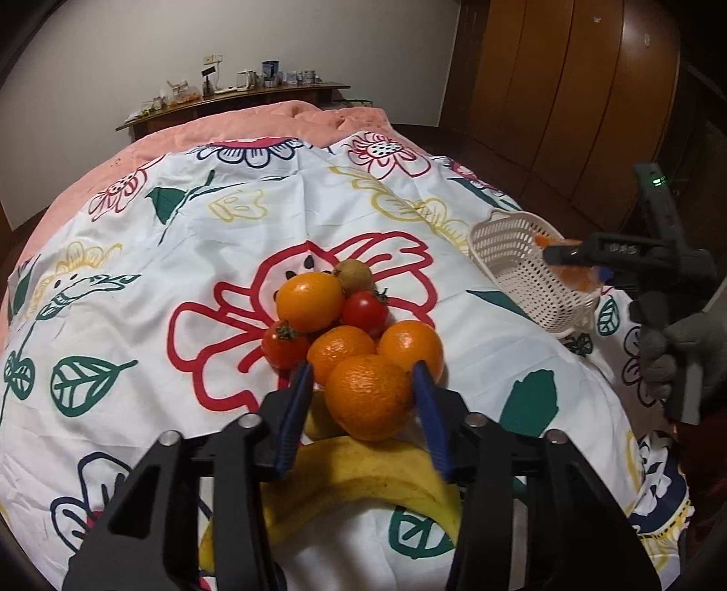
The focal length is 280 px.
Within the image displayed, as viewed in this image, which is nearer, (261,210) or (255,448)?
(255,448)

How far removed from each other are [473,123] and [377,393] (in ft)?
8.176

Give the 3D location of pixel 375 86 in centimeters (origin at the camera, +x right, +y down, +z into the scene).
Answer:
(15.3, -227.9, 237.3)

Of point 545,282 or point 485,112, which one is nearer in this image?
point 545,282

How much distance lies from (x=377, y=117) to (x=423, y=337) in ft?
4.423

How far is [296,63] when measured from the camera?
190.0 centimetres

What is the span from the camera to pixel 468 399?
0.456 ft

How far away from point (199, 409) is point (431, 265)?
0.184 meters

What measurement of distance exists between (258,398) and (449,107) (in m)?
3.640

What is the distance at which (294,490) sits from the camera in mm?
88

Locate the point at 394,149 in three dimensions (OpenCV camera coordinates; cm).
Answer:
(6.9, -30.7, 51.9)

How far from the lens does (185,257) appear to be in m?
0.187

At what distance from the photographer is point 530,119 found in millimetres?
1374

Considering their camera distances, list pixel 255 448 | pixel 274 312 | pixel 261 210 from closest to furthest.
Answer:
pixel 255 448 → pixel 274 312 → pixel 261 210

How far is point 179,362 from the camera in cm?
13.5

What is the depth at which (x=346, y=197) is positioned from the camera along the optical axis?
266mm

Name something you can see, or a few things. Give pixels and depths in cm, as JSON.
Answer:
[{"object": "brown kiwi", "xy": [351, 275], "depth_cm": 18.9}, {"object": "cluttered wooden shelf", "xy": [236, 97], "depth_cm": 165.7}, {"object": "banana", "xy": [363, 472], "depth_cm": 10.1}, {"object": "pink blanket", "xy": [255, 123], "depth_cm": 65.8}]

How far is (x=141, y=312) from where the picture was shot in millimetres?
145
